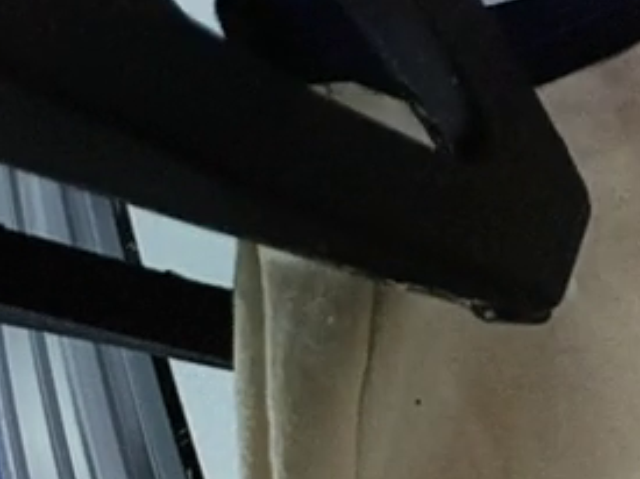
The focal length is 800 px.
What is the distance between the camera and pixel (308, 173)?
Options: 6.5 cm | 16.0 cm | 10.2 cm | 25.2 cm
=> 6.5 cm
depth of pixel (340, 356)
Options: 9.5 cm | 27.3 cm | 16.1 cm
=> 9.5 cm
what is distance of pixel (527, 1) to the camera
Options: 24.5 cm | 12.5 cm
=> 12.5 cm
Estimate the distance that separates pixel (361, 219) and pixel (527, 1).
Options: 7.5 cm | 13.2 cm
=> 7.5 cm
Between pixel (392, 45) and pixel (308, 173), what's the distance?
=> 2.3 cm
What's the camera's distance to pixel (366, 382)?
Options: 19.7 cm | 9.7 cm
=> 9.7 cm
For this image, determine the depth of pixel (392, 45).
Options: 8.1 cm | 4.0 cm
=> 8.1 cm
